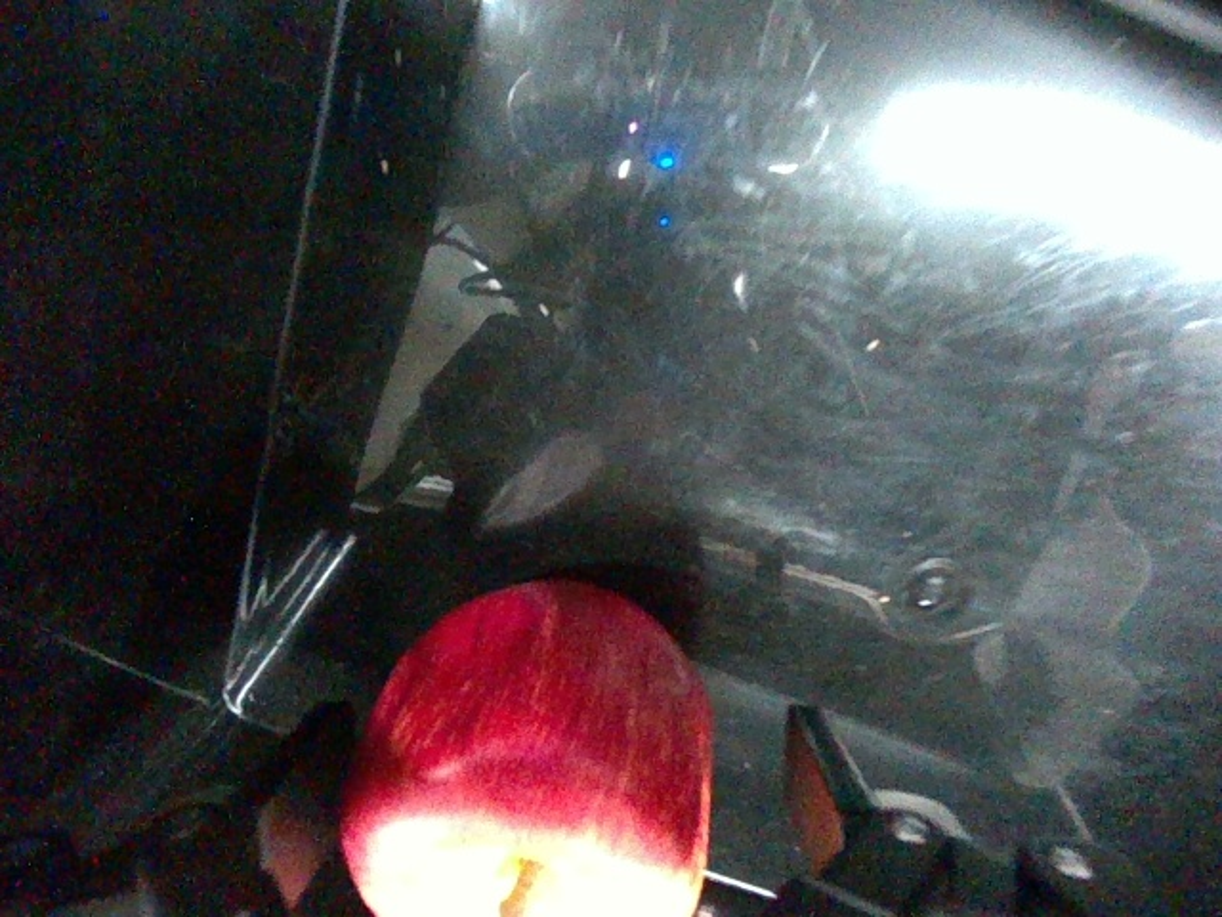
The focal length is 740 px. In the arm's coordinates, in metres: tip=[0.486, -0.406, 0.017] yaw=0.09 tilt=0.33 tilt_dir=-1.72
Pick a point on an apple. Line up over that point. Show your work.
Apple: pixel (531, 772)
Spot straight below the gripper: (582, 681)
Gap right in the image ≈ 0.000 m
Gap up in the image ≈ 0.034 m, after correcting for the viewing angle (in raw pixels, the point is below the landing spot)
Image right, in the arm's axes = (cos(yaw), sin(yaw)) = (cos(0.09), sin(0.09)) = (0.996, 0.090)
Image up, in the arm's axes = (-sin(yaw), cos(yaw)) = (-0.090, 0.996)
Move = gap right * image right + gap up * image up = 0.000 * (0.996, 0.090) + 0.034 * (-0.090, 0.996) = (-0.003, 0.034) m
Target = tip + move = (0.486, -0.406) + (-0.003, 0.034) = (0.483, -0.372) m
Distance to move = sqrt((-0.003)^2 + 0.034^2) = 0.034 m
Lined up already (within 0.02 m)? 0.034 >= 0.02, so no
